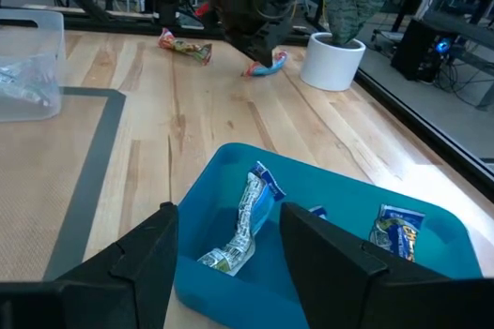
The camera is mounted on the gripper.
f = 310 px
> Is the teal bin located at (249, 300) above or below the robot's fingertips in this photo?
Below.
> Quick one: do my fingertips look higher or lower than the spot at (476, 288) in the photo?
Higher.
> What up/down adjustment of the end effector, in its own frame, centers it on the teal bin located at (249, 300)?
Down: 77 mm.
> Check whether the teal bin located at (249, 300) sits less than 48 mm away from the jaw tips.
No.
